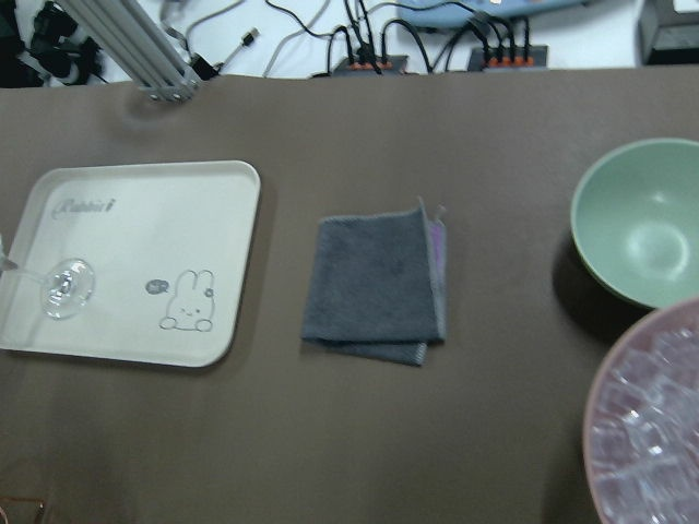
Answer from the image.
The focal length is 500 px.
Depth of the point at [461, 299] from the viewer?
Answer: 0.43 m.
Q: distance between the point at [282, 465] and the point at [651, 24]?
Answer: 0.60 m.
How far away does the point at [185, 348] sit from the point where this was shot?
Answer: 0.48 m.
